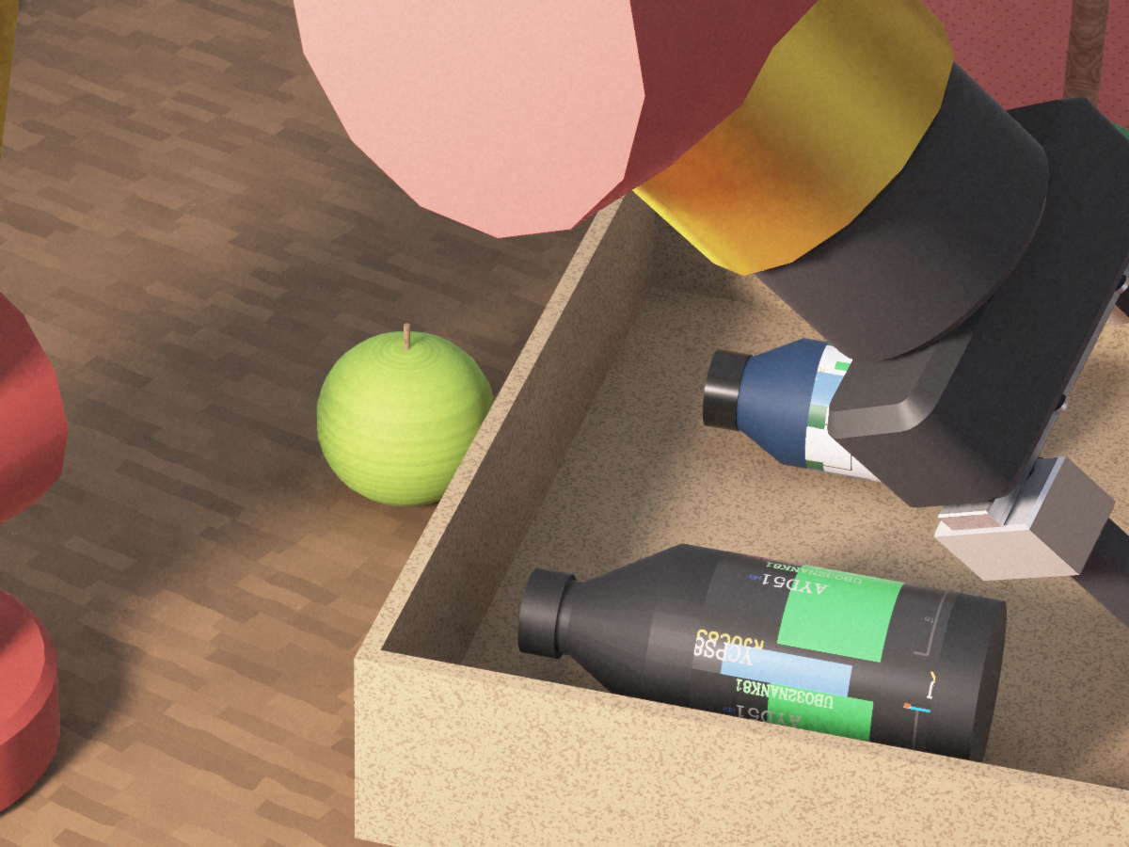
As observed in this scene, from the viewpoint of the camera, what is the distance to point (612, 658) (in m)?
1.374

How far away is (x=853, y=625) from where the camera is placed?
1.351 m

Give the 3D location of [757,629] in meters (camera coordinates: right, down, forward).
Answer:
(0.065, 0.069, 1.355)

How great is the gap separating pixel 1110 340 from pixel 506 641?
31.0 cm

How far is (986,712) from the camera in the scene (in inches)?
54.13

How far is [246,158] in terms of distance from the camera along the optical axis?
1739 mm

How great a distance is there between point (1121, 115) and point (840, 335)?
2411mm

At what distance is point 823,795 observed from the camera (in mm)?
1288

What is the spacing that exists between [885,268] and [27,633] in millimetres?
583

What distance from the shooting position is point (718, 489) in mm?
1528

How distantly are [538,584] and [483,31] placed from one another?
585mm

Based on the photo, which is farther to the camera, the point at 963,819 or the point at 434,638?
the point at 434,638

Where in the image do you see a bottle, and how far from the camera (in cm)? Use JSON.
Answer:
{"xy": [781, 645], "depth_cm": 135.2}

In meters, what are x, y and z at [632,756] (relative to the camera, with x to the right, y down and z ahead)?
(0.022, 0.108, 1.301)

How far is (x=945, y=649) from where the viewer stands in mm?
1343

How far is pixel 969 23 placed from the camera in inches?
133.38

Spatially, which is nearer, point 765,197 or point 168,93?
point 765,197

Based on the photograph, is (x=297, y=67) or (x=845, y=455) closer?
(x=845, y=455)
